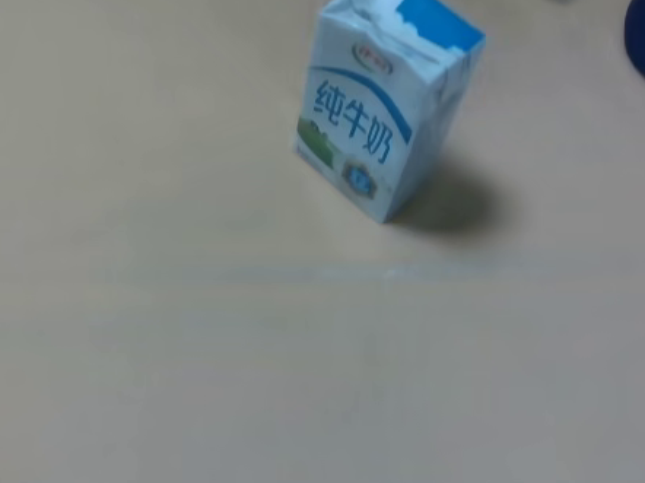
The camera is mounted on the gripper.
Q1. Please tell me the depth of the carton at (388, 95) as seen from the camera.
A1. 38.9 cm.

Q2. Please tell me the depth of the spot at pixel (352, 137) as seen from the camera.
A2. 42.7 cm.

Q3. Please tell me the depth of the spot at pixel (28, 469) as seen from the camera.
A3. 37.5 cm.

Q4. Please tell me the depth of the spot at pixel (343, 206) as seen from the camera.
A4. 46.0 cm.

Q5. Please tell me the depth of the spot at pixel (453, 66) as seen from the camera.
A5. 37.1 cm.

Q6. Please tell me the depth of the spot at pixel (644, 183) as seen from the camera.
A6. 49.0 cm.

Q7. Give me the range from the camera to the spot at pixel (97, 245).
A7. 43.0 cm.

